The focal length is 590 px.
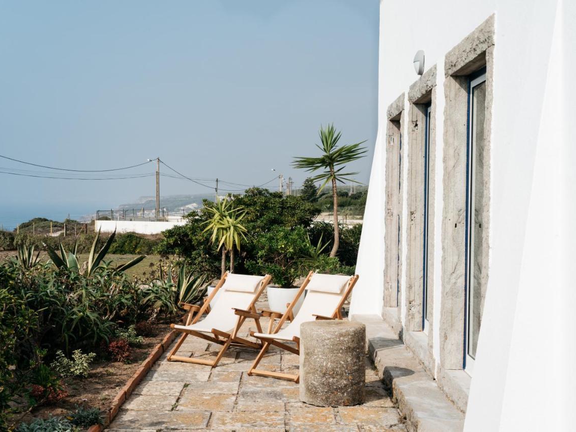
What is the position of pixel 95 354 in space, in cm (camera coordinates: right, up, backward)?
(-174, -125, -534)

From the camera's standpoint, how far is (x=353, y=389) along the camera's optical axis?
14.5ft

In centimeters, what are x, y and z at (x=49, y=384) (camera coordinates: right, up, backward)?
(-148, -105, -369)

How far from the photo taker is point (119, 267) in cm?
704

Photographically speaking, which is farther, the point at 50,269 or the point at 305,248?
the point at 305,248

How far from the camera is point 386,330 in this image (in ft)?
20.8

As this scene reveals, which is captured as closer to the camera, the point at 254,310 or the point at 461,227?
the point at 461,227

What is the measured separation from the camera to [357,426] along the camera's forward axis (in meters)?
4.00

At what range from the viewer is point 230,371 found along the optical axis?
5.47 meters

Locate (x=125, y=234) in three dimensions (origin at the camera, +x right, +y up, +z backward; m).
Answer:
(-7.35, -0.86, -26.72)

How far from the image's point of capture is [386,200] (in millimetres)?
6769

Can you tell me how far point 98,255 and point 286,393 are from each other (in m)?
3.08

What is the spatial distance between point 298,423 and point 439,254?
1.61 m

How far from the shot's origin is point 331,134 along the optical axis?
1064 centimetres

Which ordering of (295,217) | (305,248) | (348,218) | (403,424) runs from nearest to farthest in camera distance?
1. (403,424)
2. (305,248)
3. (295,217)
4. (348,218)

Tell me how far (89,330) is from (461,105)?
386 cm

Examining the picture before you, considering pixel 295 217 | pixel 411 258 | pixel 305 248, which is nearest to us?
pixel 411 258

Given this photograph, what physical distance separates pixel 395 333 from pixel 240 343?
5.27 ft

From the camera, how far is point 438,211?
14.8 ft

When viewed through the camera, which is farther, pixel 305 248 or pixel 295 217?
pixel 295 217

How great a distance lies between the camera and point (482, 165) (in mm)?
4043

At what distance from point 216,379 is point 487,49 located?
3.48 meters

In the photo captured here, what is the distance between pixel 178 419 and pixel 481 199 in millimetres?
2600
